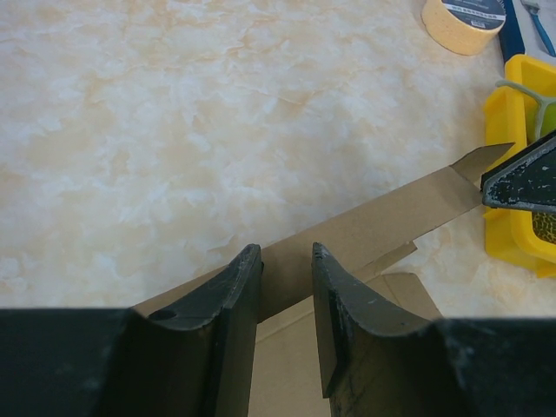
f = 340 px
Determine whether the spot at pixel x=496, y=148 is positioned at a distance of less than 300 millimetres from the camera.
Yes

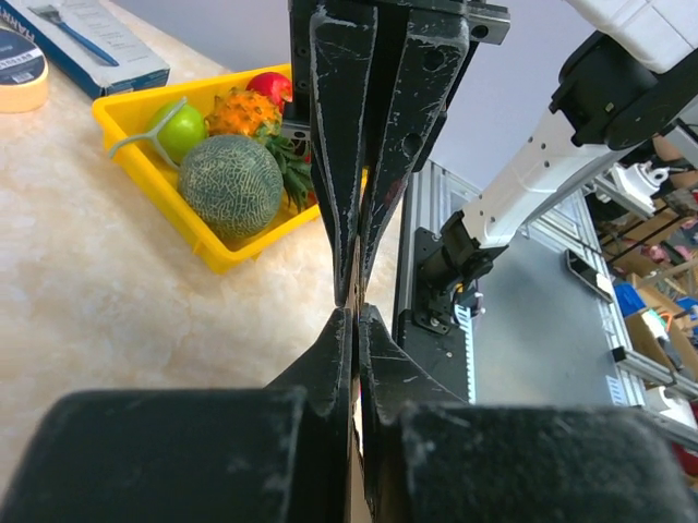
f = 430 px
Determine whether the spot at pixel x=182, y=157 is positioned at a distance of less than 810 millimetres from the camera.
Yes

